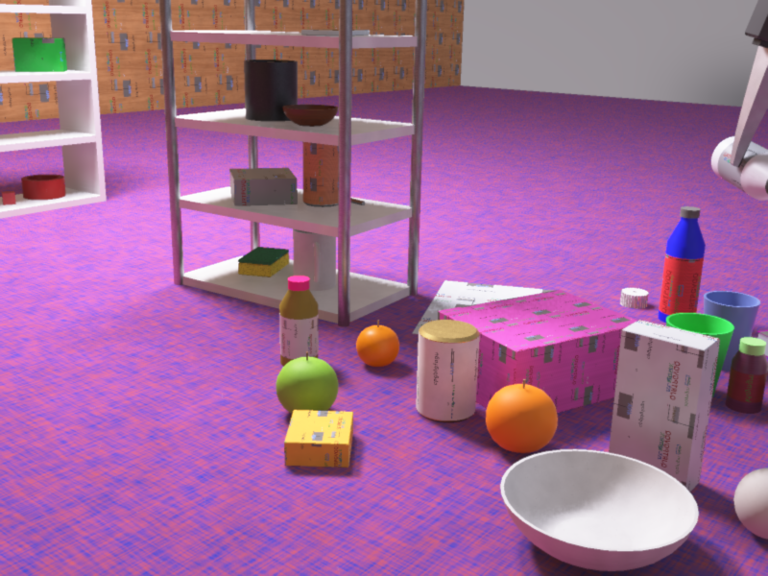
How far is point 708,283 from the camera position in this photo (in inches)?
65.07

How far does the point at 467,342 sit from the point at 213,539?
377 millimetres

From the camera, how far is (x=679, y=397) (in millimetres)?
882

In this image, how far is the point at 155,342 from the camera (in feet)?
4.266

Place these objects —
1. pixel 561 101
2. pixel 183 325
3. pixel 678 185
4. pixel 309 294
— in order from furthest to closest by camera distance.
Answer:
pixel 561 101 > pixel 678 185 > pixel 183 325 > pixel 309 294

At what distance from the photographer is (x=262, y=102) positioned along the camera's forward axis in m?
1.451

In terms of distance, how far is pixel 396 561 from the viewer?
2.588ft

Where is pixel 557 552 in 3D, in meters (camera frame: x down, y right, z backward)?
(0.228, 0.150, -0.752)

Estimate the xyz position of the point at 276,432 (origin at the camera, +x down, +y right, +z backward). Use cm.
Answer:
(17.0, -12.7, -102.7)

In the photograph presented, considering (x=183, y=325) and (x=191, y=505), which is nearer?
(x=191, y=505)

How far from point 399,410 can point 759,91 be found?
0.546 metres

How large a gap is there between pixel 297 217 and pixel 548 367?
532 millimetres

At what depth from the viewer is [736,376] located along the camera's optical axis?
3.608ft

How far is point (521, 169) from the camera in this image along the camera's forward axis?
287.7 centimetres

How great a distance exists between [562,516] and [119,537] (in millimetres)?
425

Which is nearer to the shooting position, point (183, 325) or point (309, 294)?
point (309, 294)

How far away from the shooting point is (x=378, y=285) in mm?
1544
